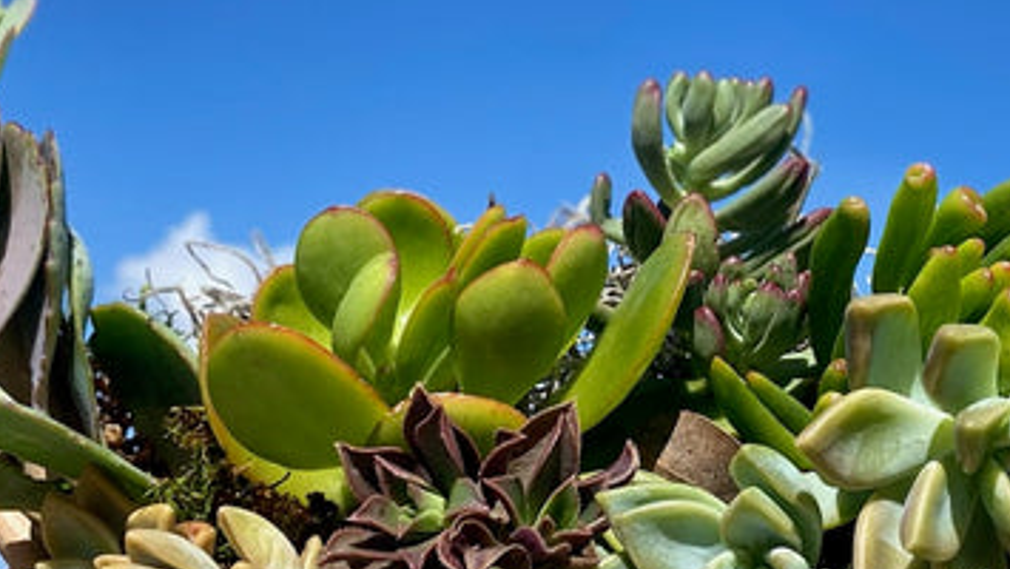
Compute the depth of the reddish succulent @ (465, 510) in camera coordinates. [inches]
13.8 in
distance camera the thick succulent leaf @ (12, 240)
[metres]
0.385 m
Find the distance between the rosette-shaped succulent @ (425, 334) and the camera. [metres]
0.374 m
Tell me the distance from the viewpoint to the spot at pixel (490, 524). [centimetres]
35.1 cm
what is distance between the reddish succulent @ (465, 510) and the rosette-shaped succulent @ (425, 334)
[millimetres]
34 mm
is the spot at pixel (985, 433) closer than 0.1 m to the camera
no
